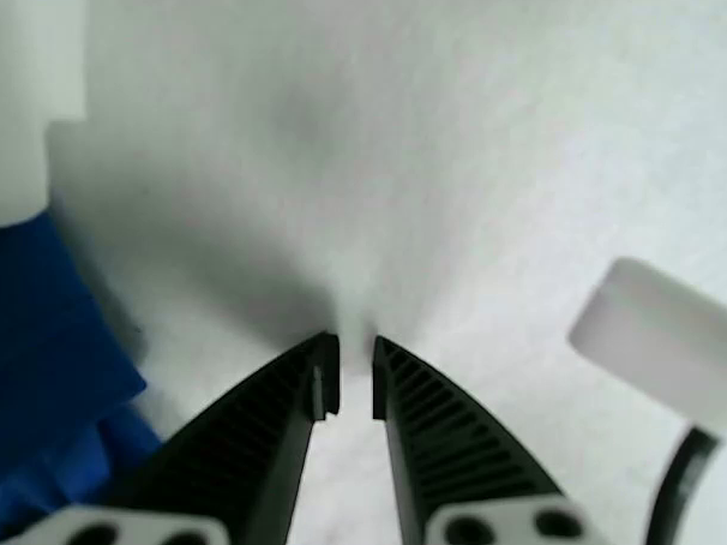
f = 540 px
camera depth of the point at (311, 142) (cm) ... 11.7
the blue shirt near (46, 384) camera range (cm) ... 11.5
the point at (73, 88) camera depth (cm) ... 11.0
